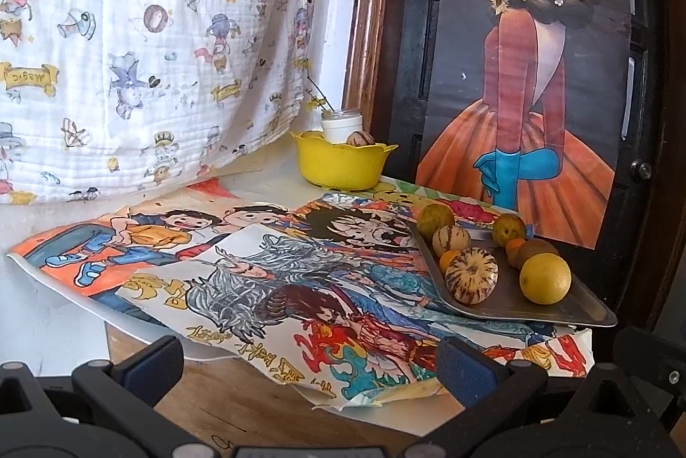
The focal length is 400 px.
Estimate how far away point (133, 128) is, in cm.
40.4
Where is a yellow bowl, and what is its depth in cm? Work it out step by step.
Location: (346, 167)
Opposite edges: (297, 154), (382, 170)
Size in pixels = sqrt((382 - 297)^2 + (170 - 154)^2) = 86 px
Physical size ≈ 17.0 cm
Distance = focal length * physical size / size in pixels = 400 * 17.0 / 86 = 79.1 cm
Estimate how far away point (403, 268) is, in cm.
43.5
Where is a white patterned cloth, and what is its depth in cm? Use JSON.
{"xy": [82, 35], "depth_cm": 30.8}
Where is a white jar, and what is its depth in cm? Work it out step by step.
Location: (337, 124)
Opposite edges: (321, 127), (362, 125)
Size in pixels = sqrt((362 - 321)^2 + (127 - 125)^2) = 41 px
Physical size ≈ 8.0 cm
Distance = focal length * physical size / size in pixels = 400 * 8.0 / 41 = 78.0 cm
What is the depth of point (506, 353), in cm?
28.1
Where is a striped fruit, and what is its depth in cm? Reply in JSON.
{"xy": [473, 274], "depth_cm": 34.1}
